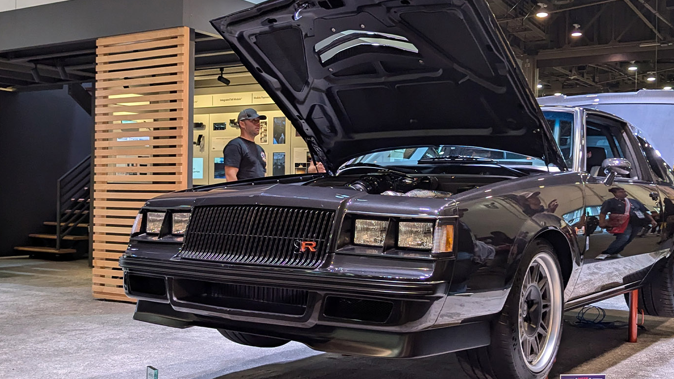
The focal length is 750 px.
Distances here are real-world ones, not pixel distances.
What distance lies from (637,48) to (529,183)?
47.1 feet

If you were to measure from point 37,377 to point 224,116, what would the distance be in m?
8.59

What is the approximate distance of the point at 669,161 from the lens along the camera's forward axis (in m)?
8.42

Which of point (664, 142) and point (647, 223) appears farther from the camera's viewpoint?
point (664, 142)

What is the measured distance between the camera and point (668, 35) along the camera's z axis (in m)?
15.8

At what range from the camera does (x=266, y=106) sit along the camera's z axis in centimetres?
1157

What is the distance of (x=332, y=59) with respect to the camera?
4.21 metres

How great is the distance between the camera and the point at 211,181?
12644mm

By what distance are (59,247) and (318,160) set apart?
7788 millimetres

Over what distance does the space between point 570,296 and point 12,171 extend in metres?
9.95

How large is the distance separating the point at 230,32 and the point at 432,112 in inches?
48.6

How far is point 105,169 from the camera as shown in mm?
7175

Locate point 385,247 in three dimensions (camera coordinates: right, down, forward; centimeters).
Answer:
(19, 22, 289)

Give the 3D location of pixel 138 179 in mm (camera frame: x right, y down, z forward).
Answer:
(-1845, -89, 6941)

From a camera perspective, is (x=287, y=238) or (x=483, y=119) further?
(x=483, y=119)

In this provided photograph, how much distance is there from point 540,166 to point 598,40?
14141mm

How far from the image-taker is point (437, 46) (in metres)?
3.75

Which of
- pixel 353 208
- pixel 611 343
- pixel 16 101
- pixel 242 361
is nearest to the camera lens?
pixel 353 208

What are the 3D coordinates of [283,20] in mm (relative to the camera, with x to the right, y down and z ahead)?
(-282, -891, 3996)

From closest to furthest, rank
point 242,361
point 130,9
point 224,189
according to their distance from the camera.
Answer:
point 224,189 → point 242,361 → point 130,9

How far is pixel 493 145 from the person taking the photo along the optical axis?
4231 mm

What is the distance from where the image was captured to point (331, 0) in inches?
144

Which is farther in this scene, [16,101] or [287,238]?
[16,101]
